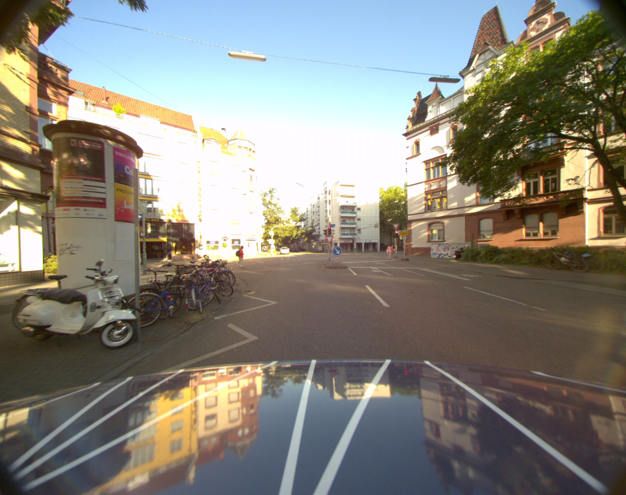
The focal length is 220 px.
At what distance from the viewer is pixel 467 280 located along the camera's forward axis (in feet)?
33.9

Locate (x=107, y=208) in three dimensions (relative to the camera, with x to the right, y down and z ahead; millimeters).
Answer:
(-4565, -923, 4859)

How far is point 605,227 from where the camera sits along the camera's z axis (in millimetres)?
17599

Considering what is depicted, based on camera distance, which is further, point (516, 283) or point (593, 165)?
point (593, 165)

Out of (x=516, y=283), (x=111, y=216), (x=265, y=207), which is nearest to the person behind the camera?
(x=111, y=216)

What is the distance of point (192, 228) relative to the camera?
101 ft

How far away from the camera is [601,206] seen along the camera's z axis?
17.3m

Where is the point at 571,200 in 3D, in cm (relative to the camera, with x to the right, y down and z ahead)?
(2074, -394, 1772)

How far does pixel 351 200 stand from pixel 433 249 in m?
35.7

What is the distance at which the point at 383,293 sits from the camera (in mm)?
7547

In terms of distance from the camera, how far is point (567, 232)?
18665mm

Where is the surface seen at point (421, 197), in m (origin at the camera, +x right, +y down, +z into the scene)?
(14.16, -6.89, 29.02)

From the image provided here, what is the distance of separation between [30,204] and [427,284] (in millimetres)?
15881

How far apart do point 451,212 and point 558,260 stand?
631 inches

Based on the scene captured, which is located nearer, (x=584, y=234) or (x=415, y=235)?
(x=584, y=234)

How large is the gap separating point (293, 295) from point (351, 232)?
5213cm

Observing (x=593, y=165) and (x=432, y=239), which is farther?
(x=432, y=239)

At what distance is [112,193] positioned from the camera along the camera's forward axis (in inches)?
195

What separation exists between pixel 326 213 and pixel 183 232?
1637 inches

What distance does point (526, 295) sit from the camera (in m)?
7.37

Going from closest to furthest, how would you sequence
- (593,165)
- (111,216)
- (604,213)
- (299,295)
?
1. (111,216)
2. (299,295)
3. (593,165)
4. (604,213)

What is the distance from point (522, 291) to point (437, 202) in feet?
73.7

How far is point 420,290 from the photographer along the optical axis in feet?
26.2
